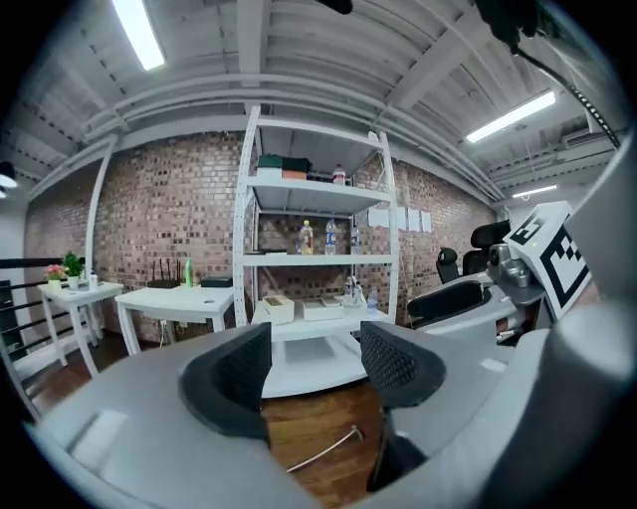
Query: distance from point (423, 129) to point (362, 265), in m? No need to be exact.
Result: 1.84
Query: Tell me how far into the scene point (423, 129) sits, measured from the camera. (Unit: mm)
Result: 1290
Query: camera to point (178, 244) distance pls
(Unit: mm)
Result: 1099
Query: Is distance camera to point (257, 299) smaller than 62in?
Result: yes
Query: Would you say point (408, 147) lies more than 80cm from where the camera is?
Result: yes
